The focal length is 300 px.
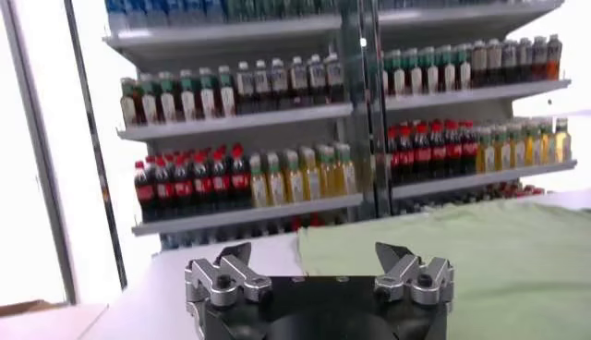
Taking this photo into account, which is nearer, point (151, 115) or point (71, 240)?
point (151, 115)

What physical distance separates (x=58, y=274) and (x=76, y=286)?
11.7 centimetres

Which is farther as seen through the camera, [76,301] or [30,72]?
[76,301]

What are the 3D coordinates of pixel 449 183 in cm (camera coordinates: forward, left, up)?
(98.8, -49.4, -3.4)

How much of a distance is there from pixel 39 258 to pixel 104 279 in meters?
0.359

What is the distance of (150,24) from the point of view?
885 mm

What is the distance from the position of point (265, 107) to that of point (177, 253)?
1.761ft

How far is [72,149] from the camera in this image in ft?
5.282

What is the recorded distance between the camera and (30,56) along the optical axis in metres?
1.511

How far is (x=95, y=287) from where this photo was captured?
179.1cm

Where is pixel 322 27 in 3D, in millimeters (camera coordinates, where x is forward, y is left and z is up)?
(968, -78, 466)

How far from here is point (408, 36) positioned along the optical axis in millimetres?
1099

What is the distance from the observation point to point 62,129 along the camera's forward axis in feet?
5.220

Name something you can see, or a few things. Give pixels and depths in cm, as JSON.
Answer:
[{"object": "shirt", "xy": [480, 254], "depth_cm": 42.7}]

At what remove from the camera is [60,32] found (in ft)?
4.896

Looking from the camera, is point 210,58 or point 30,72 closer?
point 210,58

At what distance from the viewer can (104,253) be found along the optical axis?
5.746 ft

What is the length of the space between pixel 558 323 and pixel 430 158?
29.47 inches
